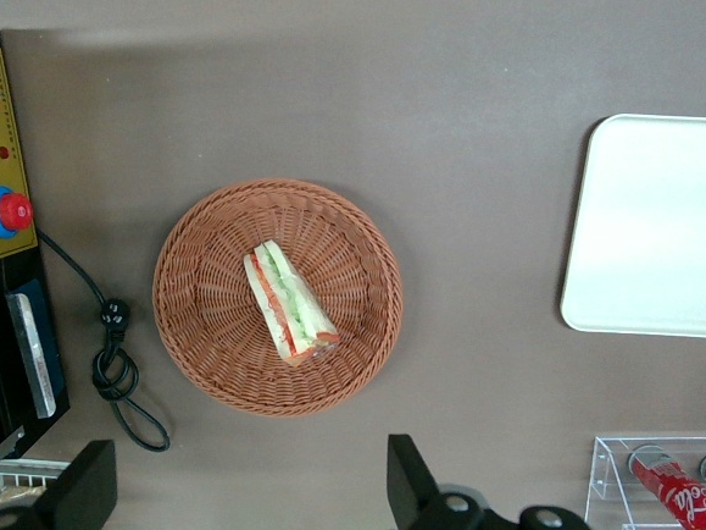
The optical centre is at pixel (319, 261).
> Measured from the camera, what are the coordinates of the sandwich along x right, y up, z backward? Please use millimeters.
[-34, -46, -513]
